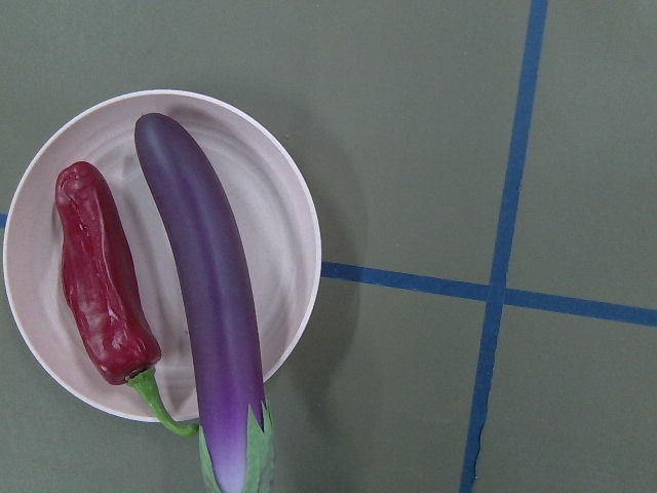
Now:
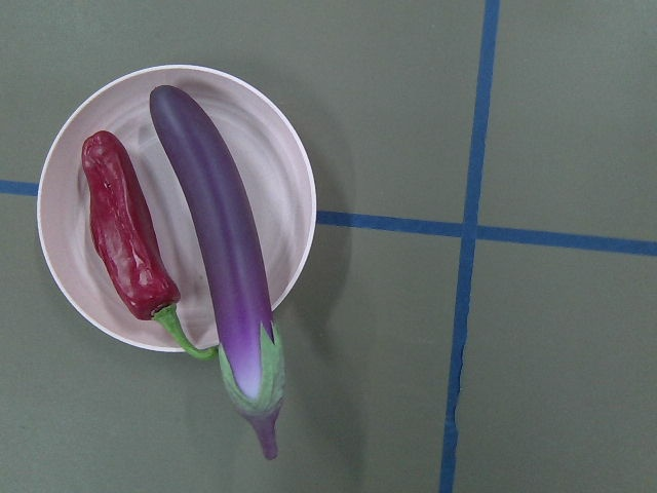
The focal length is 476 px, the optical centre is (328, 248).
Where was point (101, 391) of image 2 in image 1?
[70, 453]
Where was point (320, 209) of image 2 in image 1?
[326, 260]
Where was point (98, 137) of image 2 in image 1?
[75, 169]
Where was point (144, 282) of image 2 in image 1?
[117, 345]
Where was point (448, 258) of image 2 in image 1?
[470, 324]
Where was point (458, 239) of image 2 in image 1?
[483, 304]
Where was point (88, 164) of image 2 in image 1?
[62, 201]
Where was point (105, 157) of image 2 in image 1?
[81, 194]
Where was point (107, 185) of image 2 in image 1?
[82, 226]
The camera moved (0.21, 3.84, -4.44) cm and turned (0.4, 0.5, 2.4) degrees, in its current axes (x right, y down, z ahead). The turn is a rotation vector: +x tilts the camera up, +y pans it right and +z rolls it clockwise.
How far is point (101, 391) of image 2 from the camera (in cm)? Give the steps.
Match in image 1: (70, 453)
Lens distortion: small
Without the rotation = (70, 453) rotated by (-0.4, -0.5, -2.4) degrees = (73, 469)
Parallax in y = 469 - 391 = 78 px
Pixels from centre = 469 - 248 = 221 px
Depth = (focal length × move down - pixels from centre × move ahead) / parallax = (476 × 3.84 - 221 × (-4.44)) / 78 = (1827.84 - (-981.24)) / 78 = 2809.08 / 78 = 36.0 cm
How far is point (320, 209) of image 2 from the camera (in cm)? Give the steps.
Match in image 1: (326, 260)
Lens distortion: small
Without the rotation = (326, 260) rotated by (-0.4, -0.5, -2.4) degrees = (322, 263)
Parallax in y = 263 - 209 = 54 px
Pixels from centre = 263 - 248 = 15 px
Depth = (focal length × move down - pixels from centre × move ahead) / parallax = (476 × 3.84 - 15 × (-4.44)) / 54 = (1827.84 - (-66.6)) / 54 = 1894.44 / 54 = 35.1 cm
